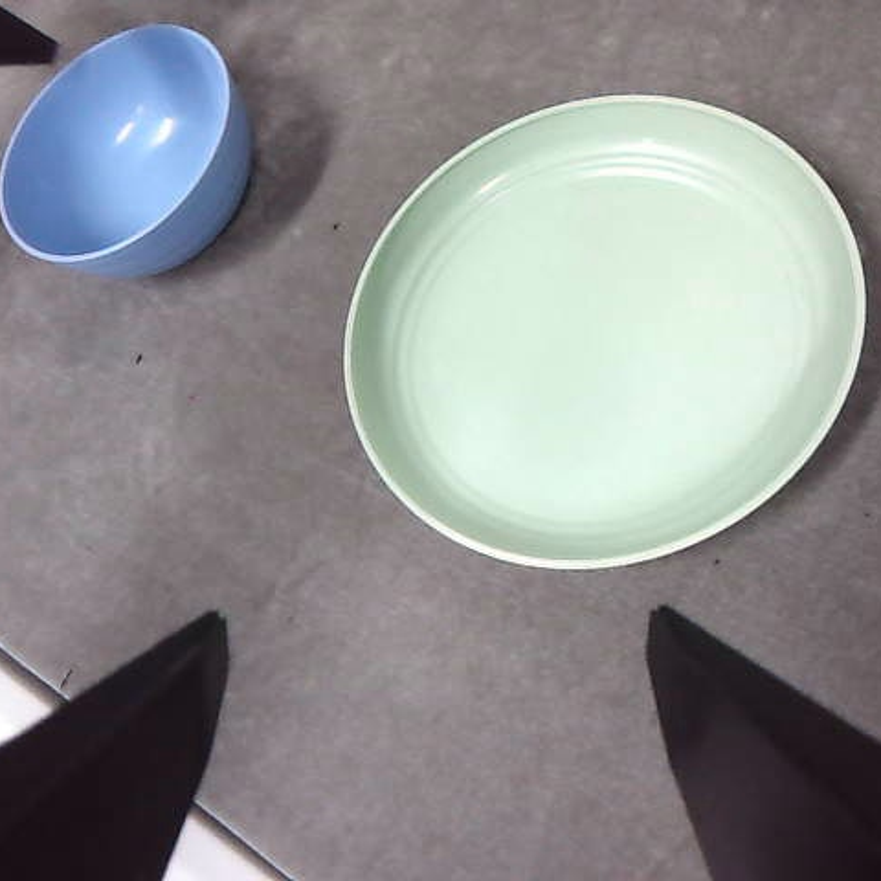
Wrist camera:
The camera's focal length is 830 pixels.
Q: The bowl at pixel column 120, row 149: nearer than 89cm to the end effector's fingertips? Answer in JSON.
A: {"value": true}
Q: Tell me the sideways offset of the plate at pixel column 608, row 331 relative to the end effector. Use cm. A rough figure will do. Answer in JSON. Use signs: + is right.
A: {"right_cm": 7}
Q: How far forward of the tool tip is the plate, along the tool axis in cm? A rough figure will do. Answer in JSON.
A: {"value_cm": 23}
